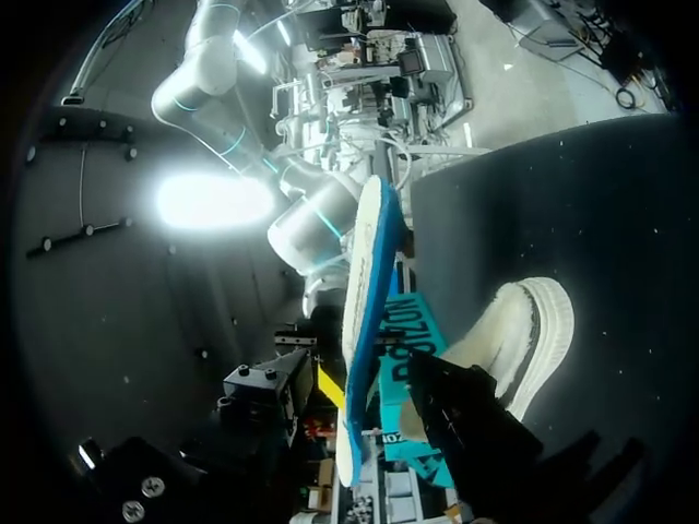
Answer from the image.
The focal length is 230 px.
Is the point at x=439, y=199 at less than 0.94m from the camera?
Yes

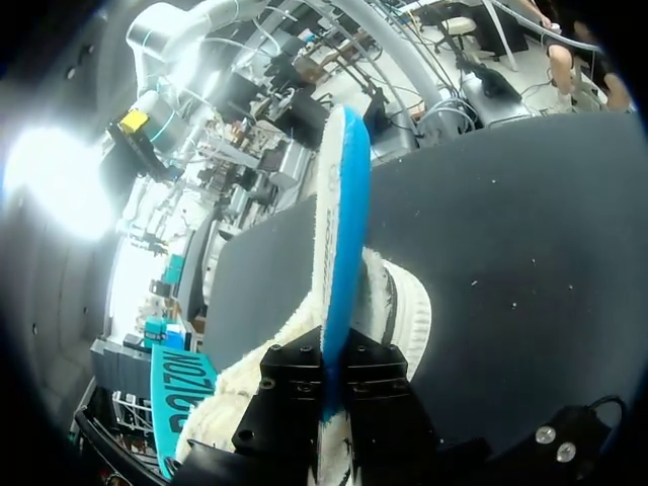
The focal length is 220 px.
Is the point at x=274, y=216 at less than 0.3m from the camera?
No

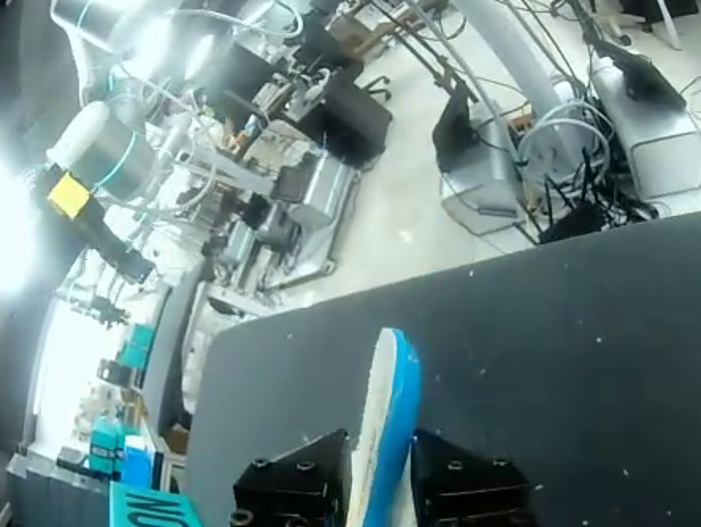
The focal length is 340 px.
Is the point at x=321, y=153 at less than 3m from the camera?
Yes

